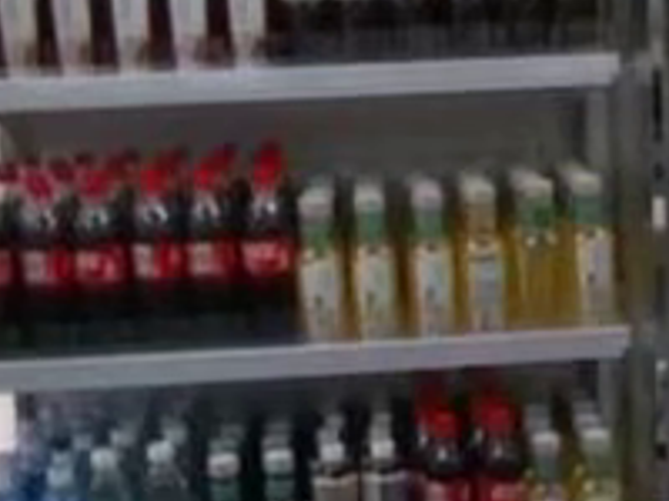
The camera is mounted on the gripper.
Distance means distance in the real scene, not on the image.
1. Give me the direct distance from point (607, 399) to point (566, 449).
About 0.09 metres.
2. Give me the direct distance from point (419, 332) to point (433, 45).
About 0.37 metres.
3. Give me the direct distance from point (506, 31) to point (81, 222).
About 0.58 metres.
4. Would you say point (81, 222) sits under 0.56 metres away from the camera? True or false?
False.
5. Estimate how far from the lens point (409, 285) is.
About 1.42 metres.
